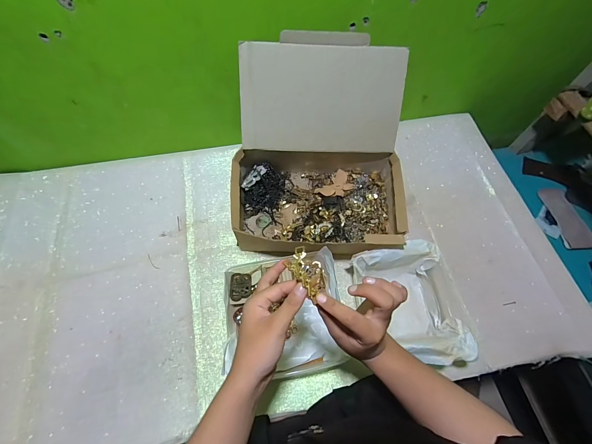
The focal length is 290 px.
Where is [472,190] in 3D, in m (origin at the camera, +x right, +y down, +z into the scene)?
(0.417, -0.074, 0.680)

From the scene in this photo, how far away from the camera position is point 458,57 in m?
0.635

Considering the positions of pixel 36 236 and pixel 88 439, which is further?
pixel 36 236

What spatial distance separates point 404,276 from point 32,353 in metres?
0.701

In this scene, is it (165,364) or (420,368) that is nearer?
(420,368)

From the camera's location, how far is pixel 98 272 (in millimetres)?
575

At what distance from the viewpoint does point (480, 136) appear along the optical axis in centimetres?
73.2

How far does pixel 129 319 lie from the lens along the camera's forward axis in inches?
21.40

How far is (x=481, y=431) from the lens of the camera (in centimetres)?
30.9

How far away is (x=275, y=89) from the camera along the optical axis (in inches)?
21.41

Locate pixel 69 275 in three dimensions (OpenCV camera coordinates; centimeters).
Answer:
(-45.2, 10.7, 57.3)

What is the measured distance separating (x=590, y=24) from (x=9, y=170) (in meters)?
1.314

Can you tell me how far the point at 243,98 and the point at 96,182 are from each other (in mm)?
409

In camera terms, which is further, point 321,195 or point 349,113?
point 321,195

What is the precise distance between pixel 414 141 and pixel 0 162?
970 mm

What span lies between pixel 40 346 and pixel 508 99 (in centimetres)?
121.8

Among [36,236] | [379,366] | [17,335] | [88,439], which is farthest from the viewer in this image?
[36,236]

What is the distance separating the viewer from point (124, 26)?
0.450m

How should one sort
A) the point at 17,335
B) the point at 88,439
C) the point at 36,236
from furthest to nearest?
the point at 36,236 > the point at 17,335 > the point at 88,439

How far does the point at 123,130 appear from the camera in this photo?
2.039ft

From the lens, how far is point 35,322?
1.749 feet

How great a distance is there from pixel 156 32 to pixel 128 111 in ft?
0.604

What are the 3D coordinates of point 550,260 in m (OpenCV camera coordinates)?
(0.529, 0.080, 0.599)
